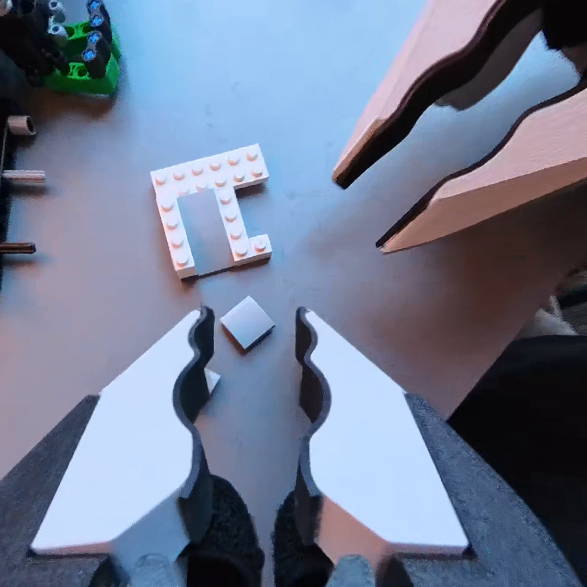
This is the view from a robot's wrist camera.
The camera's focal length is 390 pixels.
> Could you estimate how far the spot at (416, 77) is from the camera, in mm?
Looking through the camera, the spot at (416, 77) is about 130 mm away.
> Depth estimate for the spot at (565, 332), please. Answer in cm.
The depth of the spot at (565, 332) is 35.1 cm.
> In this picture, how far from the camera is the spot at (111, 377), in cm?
The depth of the spot at (111, 377) is 14.8 cm.
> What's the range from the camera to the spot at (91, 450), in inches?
Measured from the camera, the spot at (91, 450) is 2.8 in away.
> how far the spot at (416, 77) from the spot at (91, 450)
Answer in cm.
The distance of the spot at (416, 77) from the spot at (91, 450) is about 13.4 cm.
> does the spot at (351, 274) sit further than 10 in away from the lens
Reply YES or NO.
NO
